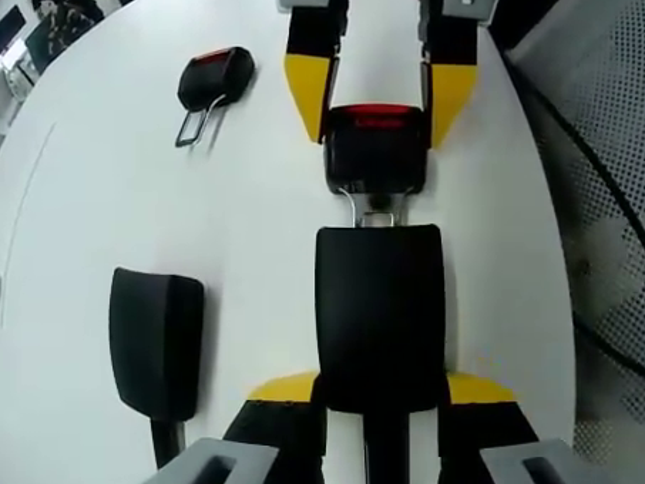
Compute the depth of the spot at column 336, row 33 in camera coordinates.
Close to 10.6 cm.
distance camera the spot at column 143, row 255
Roughly 16.6 cm from the viewpoint.
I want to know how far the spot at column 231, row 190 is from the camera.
The spot at column 231, row 190 sits about 16.6 cm away.
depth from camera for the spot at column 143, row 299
About 12.4 cm.
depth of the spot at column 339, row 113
13.5 cm.
